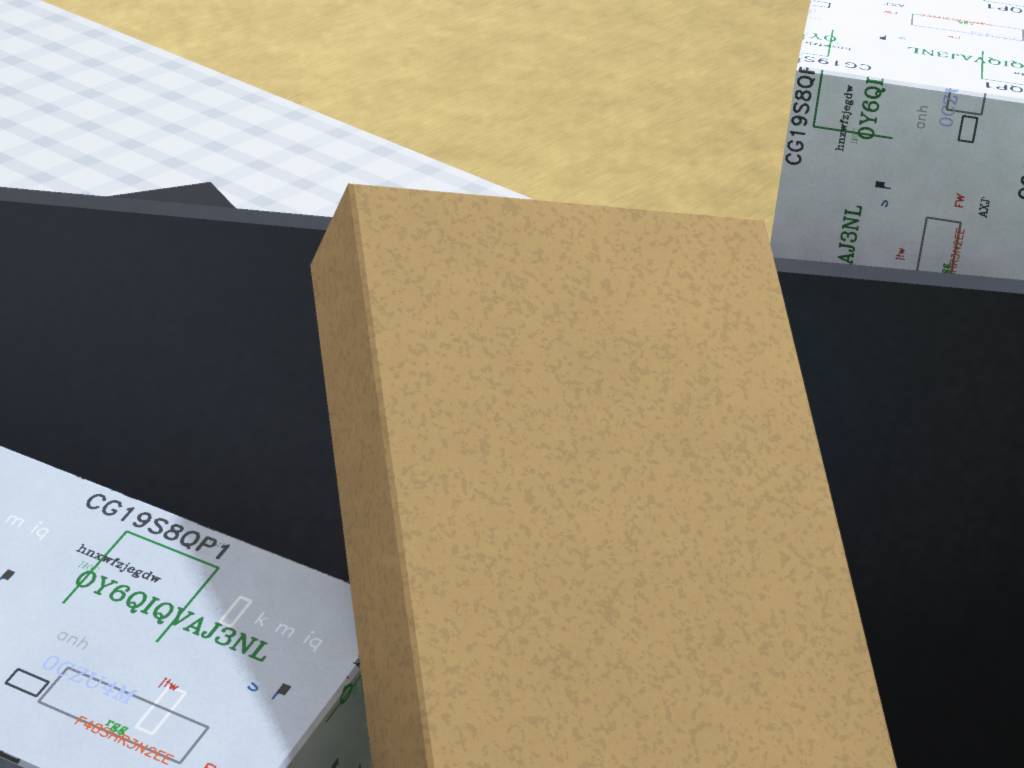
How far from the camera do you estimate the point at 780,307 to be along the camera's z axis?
0.475 meters

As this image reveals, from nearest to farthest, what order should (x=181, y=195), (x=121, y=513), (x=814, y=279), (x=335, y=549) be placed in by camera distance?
(x=121, y=513), (x=814, y=279), (x=335, y=549), (x=181, y=195)

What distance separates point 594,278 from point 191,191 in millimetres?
321

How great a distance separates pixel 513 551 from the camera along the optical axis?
424 mm

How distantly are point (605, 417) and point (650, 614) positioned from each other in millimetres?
40

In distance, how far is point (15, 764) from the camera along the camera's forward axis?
0.421m

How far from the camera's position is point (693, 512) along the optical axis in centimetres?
44.2

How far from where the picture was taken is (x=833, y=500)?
0.589m

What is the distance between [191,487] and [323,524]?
33mm

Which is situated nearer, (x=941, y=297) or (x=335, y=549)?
(x=941, y=297)

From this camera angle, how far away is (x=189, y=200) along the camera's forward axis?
755 mm

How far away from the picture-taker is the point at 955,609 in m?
0.603

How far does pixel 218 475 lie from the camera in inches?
23.27

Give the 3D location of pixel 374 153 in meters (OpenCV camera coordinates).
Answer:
(-0.056, -0.094, 1.015)

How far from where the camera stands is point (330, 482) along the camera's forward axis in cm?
59.1

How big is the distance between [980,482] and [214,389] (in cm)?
18.1

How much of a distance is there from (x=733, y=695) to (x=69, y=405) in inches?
8.60

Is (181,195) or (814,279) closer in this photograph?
(814,279)

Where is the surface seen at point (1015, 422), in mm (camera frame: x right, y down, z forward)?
(117, 9, 577)

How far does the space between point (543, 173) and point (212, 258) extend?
2460 millimetres

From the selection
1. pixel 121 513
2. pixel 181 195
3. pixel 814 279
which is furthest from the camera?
pixel 181 195

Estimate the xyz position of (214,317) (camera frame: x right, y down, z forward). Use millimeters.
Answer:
(-68, -15, 571)
